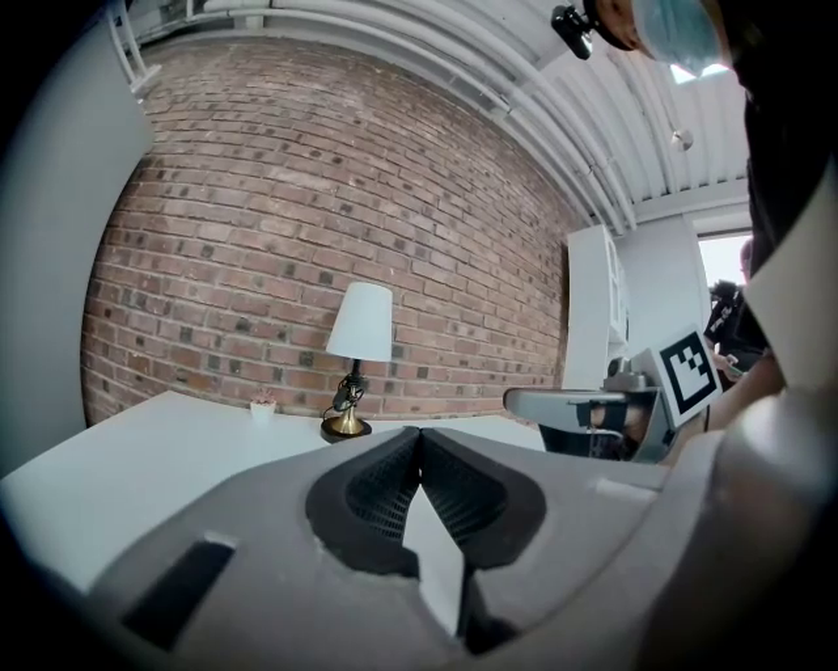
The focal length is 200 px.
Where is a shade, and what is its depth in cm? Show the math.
Location: (362, 332)
Opposite edges: (358, 357), (367, 283)
Apparent size = √((367 − 358)² + (357 − 283)²) = 75 px
Physical size ≈ 16.7 cm
Distance = focal length × physical size ÷ apparent size = 200 × 16.7 ÷ 75 = 44.5 cm
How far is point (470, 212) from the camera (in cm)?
77.5
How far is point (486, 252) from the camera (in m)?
0.814
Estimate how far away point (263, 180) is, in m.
0.421
